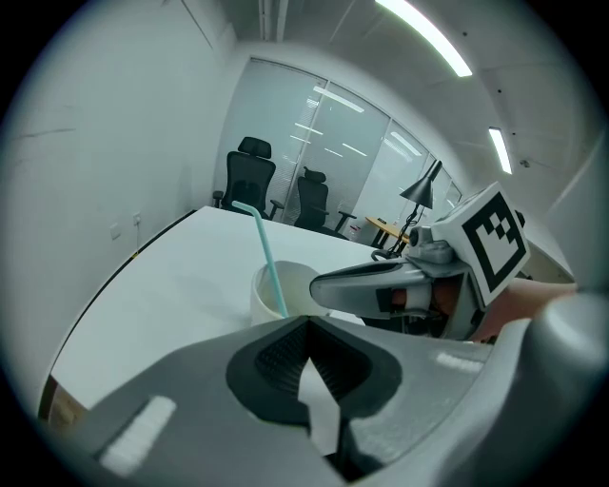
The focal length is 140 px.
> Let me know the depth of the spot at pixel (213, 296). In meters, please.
Roughly 0.193 meters.
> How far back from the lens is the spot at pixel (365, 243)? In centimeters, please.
Close to 242.6 centimeters.
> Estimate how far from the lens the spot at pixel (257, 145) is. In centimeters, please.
124.1 centimeters.
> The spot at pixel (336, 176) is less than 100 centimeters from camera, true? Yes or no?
no
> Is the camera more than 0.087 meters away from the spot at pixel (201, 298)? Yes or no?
yes
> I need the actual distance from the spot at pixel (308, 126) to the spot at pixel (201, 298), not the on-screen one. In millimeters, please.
2111 millimeters or so.
